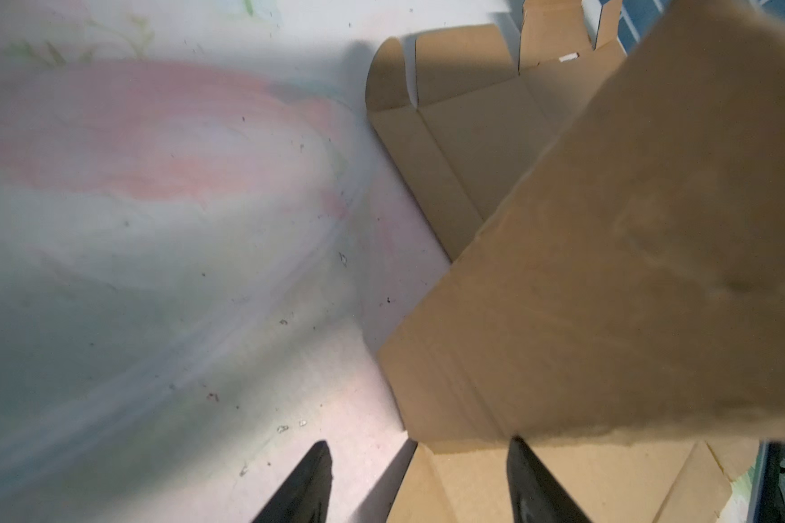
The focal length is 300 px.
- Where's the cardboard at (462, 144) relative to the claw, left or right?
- right
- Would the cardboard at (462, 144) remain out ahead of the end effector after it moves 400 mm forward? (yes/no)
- no
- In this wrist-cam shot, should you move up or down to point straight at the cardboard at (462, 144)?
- up
